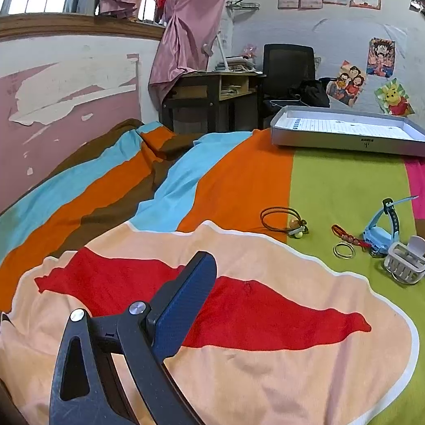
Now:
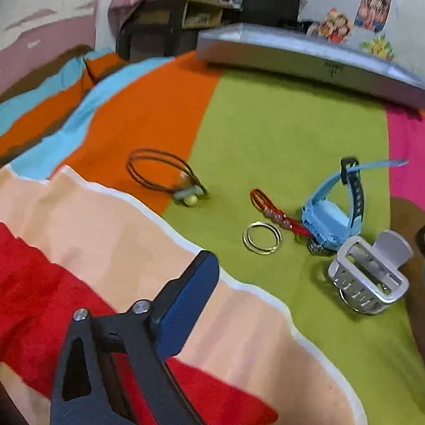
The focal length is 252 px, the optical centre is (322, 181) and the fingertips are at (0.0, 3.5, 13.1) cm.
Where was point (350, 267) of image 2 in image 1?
[395, 256]
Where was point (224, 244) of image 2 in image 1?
[323, 256]
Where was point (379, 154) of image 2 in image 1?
[404, 193]
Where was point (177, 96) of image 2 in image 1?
[267, 172]
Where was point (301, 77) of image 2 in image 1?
[346, 150]
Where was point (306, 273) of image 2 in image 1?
[372, 266]
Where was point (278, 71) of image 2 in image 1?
[330, 147]
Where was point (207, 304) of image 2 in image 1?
[325, 283]
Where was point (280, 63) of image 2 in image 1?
[331, 142]
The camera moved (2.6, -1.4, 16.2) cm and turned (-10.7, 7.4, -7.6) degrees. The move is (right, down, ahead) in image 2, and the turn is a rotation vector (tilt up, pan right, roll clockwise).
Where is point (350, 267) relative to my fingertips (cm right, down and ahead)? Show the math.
Match in image 1: (395, 256)
Lens distortion: too large to triangulate
Depth: about 17.4 cm
Right of the camera: about 2.0 cm
Down from the camera: about 6.2 cm
From the fingertips = (right, down, depth) - fingertips = (2.0, 6.2, 17.4) - (0.0, 3.5, 13.1) = (2.0, 2.7, 4.3) cm
Between the fingers? no
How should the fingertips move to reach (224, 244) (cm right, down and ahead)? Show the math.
Match in image 1: (323, 256)
Lens distortion: too large to triangulate
Depth: about 18.1 cm
Right of the camera: about -7.7 cm
Down from the camera: about 4.9 cm
From the fingertips = (right, down, depth) - fingertips = (-7.7, 4.9, 18.1) - (0.0, 3.5, 13.1) = (-7.7, 1.4, 5.0) cm
Between the fingers? no
